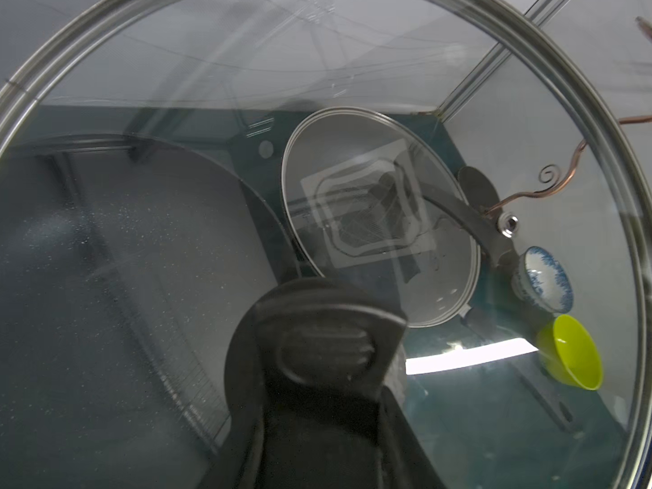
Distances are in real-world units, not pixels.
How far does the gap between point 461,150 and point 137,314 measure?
734mm

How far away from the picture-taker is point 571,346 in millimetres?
537

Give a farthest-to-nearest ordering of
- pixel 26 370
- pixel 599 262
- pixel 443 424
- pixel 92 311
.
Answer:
pixel 599 262, pixel 443 424, pixel 92 311, pixel 26 370

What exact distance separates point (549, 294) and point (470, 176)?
0.258 m

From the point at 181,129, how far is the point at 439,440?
524 millimetres

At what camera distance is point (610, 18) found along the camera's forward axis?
50.2cm

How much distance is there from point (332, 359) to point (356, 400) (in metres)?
0.012

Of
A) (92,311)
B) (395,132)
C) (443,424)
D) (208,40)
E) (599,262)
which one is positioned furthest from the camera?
(599,262)

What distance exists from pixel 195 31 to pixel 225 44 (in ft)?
0.126

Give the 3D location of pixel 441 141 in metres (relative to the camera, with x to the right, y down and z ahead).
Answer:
(0.266, -0.225, 0.696)

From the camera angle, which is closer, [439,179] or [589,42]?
[439,179]

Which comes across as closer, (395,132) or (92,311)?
(92,311)

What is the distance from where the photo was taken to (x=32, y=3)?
0.847ft

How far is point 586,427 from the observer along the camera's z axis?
20.75 inches

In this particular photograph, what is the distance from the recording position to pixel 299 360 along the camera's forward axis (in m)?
0.081

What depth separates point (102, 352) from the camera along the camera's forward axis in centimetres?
28.4

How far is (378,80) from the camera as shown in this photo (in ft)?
1.817

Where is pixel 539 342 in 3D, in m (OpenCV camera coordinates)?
(0.374, 0.161, 0.539)

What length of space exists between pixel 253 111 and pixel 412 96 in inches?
14.00

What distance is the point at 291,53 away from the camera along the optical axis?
1.403 ft

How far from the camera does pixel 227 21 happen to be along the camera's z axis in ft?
1.158

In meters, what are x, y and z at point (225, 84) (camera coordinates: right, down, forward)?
(-0.145, -0.217, 0.425)
